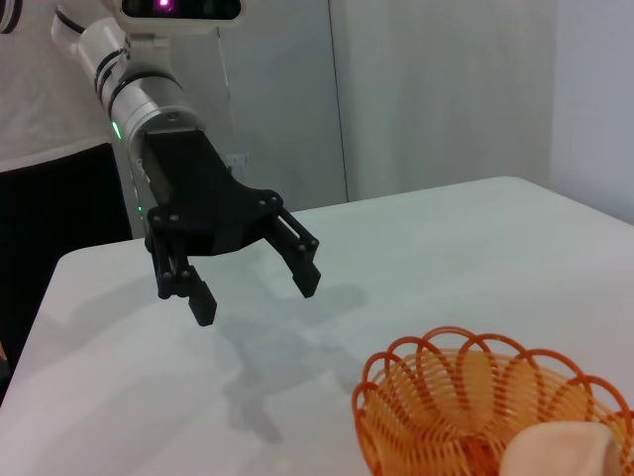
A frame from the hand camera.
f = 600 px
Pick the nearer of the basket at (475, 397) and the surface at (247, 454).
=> basket at (475, 397)
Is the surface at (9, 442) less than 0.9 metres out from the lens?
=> Yes.
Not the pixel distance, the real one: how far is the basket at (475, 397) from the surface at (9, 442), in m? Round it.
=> 0.30
